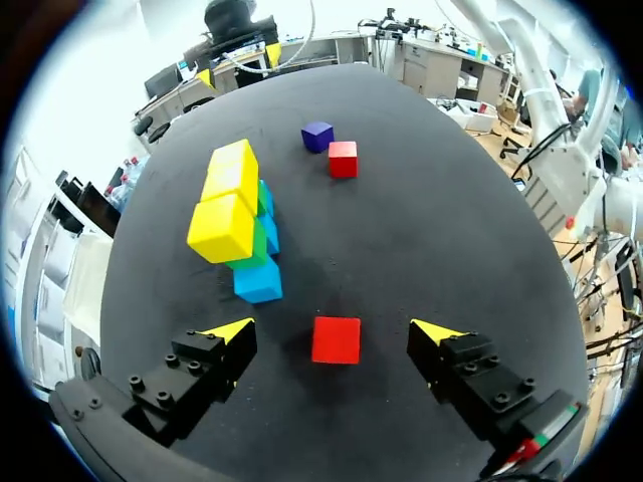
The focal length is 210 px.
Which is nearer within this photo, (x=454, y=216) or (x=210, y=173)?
(x=210, y=173)

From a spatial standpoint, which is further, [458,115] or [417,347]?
[458,115]

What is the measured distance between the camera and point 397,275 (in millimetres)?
173

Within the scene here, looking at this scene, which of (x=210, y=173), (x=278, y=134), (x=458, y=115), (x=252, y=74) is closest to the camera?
(x=210, y=173)

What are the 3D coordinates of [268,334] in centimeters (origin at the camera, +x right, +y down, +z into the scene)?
(-5.2, 7.4, 15.9)

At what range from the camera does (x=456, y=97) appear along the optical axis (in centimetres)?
145.5

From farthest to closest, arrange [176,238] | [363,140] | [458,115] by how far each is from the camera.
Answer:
[458,115] → [363,140] → [176,238]

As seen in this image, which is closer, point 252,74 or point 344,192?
point 344,192

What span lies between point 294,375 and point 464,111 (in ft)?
7.186

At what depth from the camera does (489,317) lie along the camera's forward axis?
0.464ft

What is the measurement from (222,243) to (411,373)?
15.9 centimetres

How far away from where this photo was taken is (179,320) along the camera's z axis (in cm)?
16.8

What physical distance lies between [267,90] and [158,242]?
463mm

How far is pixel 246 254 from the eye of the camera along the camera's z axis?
0.394 feet

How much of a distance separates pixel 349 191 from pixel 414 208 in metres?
0.072

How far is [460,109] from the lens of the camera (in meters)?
1.348

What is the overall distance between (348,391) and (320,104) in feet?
1.433

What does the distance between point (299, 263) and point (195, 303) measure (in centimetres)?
11.8

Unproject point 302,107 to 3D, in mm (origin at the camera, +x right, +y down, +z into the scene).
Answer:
(-55, -265, 343)

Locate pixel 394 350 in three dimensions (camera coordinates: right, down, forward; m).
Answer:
(0.048, 0.081, 0.143)

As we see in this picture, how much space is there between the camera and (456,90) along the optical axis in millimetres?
1382

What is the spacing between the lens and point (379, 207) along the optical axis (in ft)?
0.686

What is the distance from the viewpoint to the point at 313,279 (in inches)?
7.05
